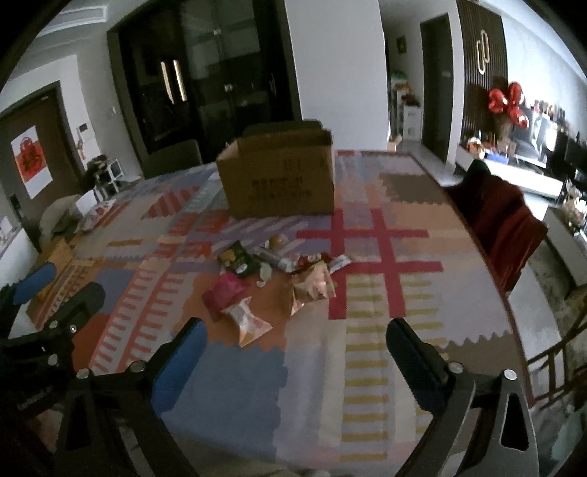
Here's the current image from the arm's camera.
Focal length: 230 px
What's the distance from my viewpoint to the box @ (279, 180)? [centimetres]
The camera is 42.3 cm from the box @ (279, 180).
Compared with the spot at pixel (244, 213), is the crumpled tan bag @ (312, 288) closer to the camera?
yes
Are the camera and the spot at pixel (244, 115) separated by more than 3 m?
no
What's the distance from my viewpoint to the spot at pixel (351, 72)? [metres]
1.081 m or so.
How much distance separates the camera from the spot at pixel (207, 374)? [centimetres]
25.3 cm.
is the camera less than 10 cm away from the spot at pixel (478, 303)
no
